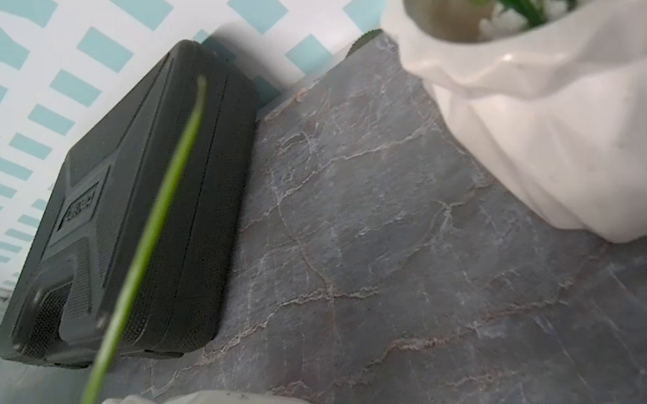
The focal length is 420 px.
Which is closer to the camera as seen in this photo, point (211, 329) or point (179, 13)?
point (211, 329)

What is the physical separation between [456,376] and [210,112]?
0.225 m

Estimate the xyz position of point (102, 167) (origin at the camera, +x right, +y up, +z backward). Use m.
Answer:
(-0.154, 0.021, -0.331)

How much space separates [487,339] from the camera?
13.4 centimetres

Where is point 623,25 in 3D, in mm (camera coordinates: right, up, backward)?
(48, 26, -63)

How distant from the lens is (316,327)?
201mm

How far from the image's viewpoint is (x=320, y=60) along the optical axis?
336 millimetres

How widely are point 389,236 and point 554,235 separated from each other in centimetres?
7.3

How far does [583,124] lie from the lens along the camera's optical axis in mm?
78

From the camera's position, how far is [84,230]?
304 mm

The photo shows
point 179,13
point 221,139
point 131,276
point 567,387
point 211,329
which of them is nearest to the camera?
point 567,387

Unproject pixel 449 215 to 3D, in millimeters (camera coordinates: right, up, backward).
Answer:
(52, -5, -166)

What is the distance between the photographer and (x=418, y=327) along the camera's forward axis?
15.7 cm

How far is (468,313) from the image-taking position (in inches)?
5.66

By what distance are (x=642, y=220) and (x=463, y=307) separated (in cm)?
6.4

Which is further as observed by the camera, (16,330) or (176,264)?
(16,330)

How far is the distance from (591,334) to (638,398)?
0.063 ft

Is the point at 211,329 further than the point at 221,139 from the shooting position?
No

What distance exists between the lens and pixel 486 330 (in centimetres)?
13.6

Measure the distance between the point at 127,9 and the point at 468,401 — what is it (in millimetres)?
323

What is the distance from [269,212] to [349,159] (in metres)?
0.069

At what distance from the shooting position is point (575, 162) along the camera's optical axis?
0.087m

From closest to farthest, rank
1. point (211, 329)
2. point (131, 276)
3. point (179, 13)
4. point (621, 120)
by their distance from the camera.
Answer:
point (621, 120) → point (131, 276) → point (211, 329) → point (179, 13)
